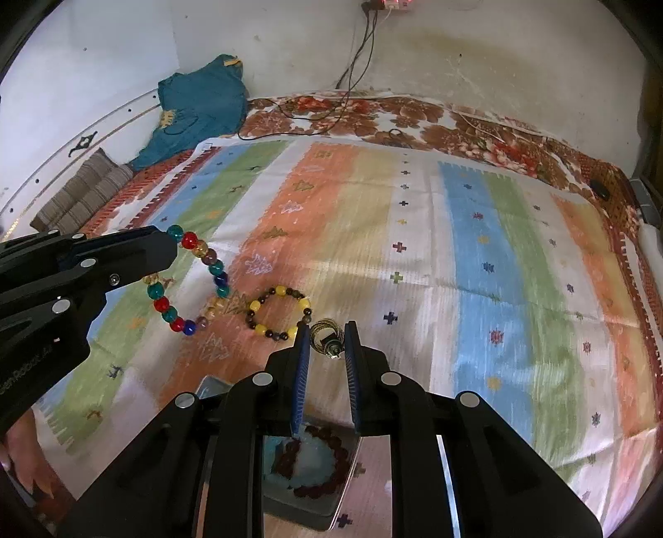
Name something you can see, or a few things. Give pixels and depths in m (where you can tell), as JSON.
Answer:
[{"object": "metal fitting", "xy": [330, 337], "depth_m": 0.124}, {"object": "striped bedspread", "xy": [477, 248], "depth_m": 0.351}, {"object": "yellow-and-dark bead bracelet", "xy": [280, 308]}, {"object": "multicoloured glass-bead bracelet", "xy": [195, 277]}]

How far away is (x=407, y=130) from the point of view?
2.082ft

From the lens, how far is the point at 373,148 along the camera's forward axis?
58.1 centimetres

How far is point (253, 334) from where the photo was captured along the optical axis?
0.931 feet

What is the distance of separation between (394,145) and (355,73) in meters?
0.396

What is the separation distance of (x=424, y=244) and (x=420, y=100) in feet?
2.152

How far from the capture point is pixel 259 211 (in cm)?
42.8

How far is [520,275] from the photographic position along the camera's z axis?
31.6cm

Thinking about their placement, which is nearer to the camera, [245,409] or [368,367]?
[245,409]

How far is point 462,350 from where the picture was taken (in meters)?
0.253

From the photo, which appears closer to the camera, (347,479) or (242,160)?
(347,479)

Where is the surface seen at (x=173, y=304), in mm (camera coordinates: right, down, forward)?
(-222, 48, 307)

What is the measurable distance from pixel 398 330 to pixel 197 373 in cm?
23.7

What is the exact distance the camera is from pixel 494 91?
0.572 metres

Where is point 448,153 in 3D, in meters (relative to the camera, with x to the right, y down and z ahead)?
(0.314, -0.315, 0.579)

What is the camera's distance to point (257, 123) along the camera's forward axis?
0.725 meters

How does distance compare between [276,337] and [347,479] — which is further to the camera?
[276,337]

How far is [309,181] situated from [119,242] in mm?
437
